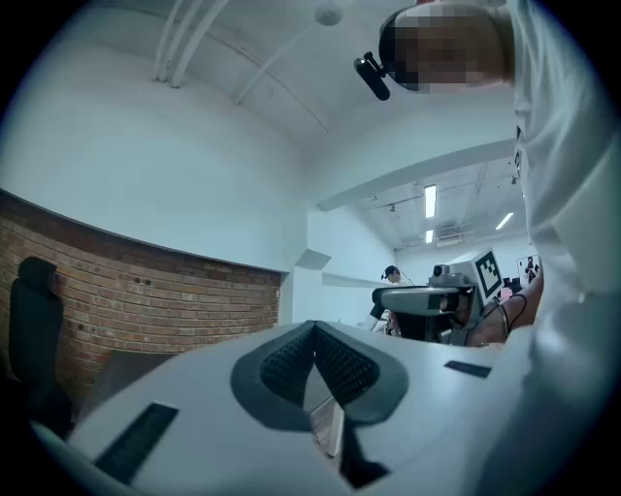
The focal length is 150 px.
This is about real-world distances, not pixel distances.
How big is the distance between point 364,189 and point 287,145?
118.2 centimetres

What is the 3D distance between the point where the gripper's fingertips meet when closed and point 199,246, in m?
0.97

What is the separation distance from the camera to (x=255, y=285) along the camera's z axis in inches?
45.91

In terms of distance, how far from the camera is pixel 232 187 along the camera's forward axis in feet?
3.31

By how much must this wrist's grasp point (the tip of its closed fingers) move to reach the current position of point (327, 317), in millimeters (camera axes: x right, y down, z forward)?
(202, 836, 1654)

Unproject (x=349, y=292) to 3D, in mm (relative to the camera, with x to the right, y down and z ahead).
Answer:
(635, 725, 2303)

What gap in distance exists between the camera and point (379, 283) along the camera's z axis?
319.1cm

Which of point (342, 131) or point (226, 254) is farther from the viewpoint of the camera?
point (342, 131)

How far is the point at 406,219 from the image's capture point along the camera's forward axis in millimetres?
3196

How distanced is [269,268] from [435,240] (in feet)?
17.00

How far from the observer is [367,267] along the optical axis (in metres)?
2.68

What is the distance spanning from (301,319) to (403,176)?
4.877 feet

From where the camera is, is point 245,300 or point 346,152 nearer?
point 245,300

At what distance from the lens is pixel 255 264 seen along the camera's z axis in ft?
3.50

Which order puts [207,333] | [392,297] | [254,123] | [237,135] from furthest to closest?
1. [254,123]
2. [237,135]
3. [207,333]
4. [392,297]

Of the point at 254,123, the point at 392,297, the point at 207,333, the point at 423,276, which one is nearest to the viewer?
the point at 392,297

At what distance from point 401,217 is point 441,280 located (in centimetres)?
361.6

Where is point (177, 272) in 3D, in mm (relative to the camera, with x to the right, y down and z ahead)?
(-857, 159, 738)

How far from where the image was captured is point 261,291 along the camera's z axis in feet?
3.93

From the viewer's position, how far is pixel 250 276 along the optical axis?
1148mm

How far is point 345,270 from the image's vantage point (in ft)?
6.71

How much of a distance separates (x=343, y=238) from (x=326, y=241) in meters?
0.77

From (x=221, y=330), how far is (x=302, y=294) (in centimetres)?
72.1

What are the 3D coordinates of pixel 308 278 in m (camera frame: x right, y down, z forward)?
(-0.029, 0.295, 1.390)

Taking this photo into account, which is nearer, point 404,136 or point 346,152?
point 404,136

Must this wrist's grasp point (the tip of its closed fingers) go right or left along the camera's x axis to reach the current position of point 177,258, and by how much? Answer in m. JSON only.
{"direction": "left", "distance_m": 0.874}

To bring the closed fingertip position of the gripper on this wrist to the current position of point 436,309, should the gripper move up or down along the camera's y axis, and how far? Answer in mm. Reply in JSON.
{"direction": "down", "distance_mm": 32}
